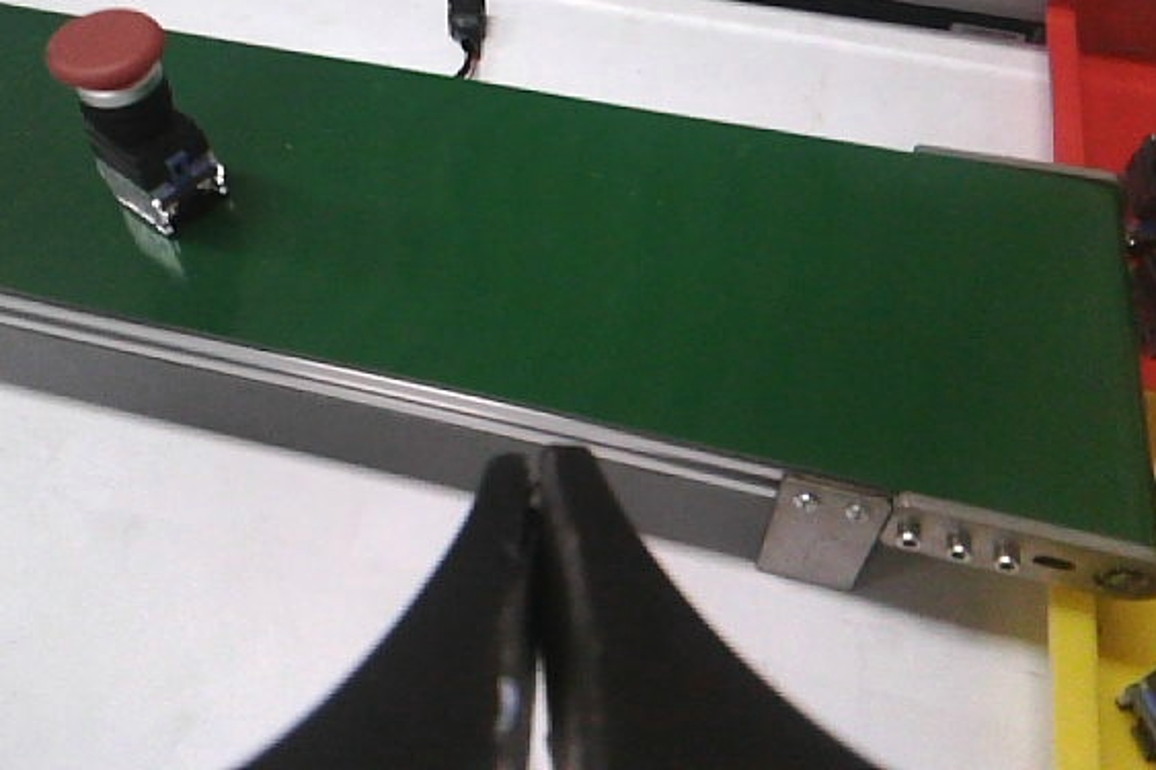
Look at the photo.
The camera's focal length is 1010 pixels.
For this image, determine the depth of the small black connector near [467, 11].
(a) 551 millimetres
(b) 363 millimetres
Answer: (a) 551 millimetres
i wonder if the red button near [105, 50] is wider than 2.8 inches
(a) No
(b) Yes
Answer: (a) No
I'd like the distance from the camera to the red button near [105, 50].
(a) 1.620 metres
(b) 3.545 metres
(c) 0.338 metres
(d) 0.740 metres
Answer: (c) 0.338 metres
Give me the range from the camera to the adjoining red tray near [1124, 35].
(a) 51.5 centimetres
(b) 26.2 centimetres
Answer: (a) 51.5 centimetres
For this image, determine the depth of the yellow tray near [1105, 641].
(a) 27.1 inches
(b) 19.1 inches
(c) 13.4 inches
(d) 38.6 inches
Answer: (c) 13.4 inches
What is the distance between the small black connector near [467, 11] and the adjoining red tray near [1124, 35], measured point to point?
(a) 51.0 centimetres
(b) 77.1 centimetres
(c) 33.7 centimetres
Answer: (c) 33.7 centimetres
